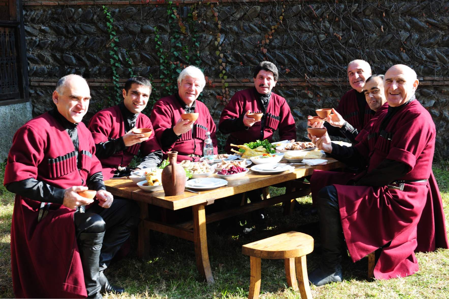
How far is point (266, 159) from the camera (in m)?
4.227
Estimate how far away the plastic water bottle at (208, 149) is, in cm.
459.8
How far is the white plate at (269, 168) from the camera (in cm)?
401.2
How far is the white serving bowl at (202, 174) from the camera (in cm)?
374.2
